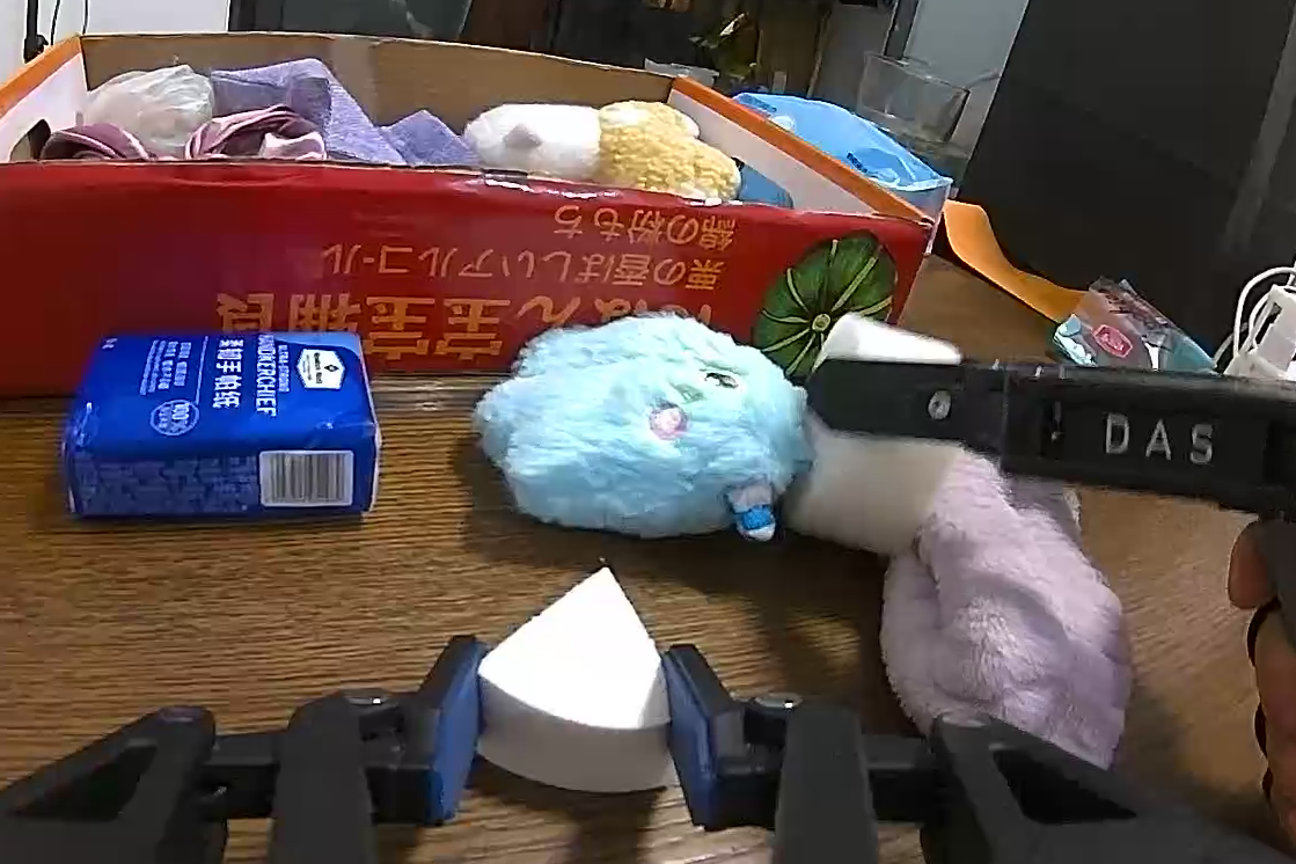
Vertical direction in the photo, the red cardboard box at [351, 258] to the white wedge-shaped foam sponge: down.
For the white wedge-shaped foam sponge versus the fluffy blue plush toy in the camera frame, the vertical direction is down.
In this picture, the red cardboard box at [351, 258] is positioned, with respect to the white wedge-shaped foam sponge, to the left.
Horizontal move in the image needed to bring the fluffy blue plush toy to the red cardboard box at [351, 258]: left.
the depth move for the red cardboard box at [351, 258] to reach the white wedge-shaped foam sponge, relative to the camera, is closer
